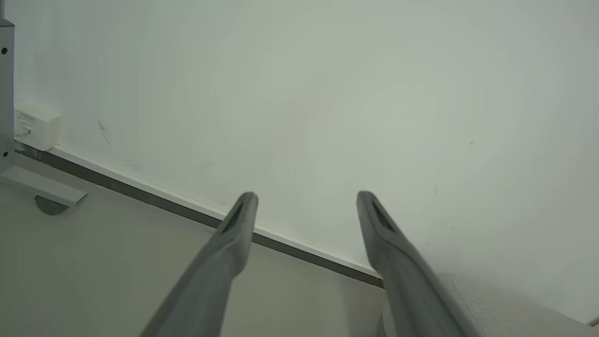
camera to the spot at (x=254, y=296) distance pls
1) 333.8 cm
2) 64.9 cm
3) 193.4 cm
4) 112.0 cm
2) 64.9 cm

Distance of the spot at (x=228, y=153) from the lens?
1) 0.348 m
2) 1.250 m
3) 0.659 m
3) 0.659 m

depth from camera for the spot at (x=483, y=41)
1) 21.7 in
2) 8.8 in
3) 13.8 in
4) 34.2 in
1) 21.7 in

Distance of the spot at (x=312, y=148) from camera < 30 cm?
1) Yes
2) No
2) No

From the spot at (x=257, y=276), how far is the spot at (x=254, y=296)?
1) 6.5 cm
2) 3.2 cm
1) 6.5 cm

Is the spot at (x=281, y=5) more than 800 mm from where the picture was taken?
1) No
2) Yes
1) No

